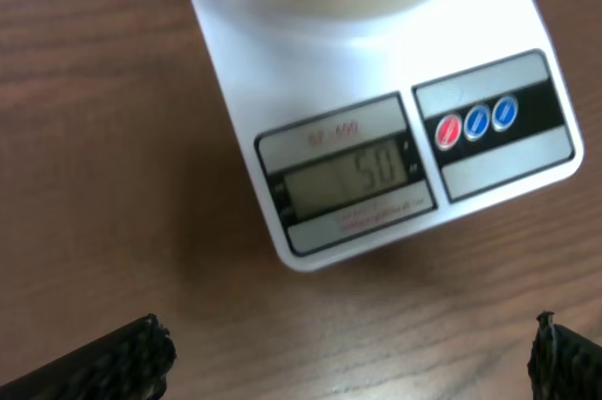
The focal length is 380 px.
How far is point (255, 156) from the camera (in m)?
0.159
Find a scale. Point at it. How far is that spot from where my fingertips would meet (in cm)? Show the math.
Where the fingertips would meet: pixel (350, 345), depth: about 9.5 cm
Scale: pixel (404, 122), depth: about 16.6 cm
Forward = object depth - fingertip depth = 16.6 - 9.5 = 7.1 cm
Right of the fingertips: about 2.3 cm
Down from the fingertips: about -7.3 cm
Distance = sqrt(forward^2 + right^2 + down^2) = sqrt(7.1^2 + 2.3^2 + (-7.3)^2) = 10.4 cm
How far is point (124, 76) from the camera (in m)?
0.180
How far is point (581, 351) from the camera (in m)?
0.079
